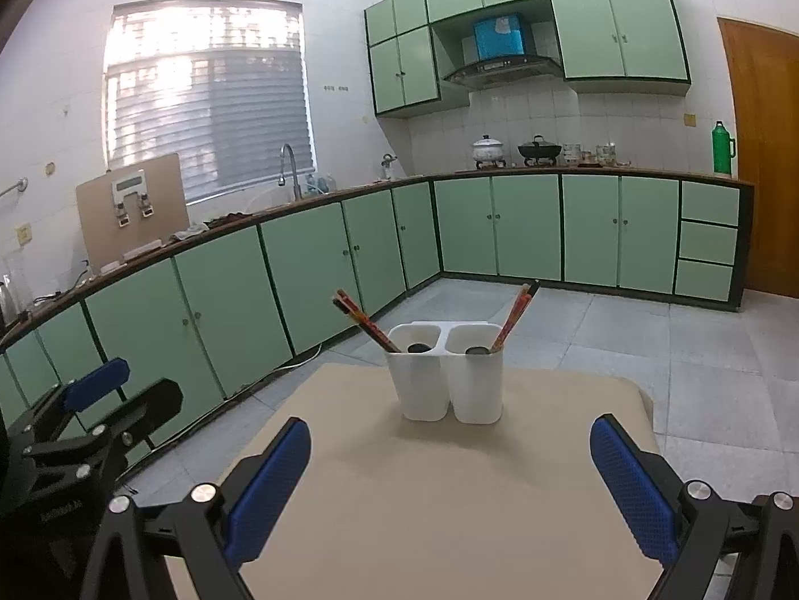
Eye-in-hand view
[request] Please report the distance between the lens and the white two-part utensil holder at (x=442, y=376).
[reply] Roughly 43.4 centimeters.
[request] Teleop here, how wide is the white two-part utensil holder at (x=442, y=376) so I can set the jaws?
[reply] Roughly 14.1 centimeters.
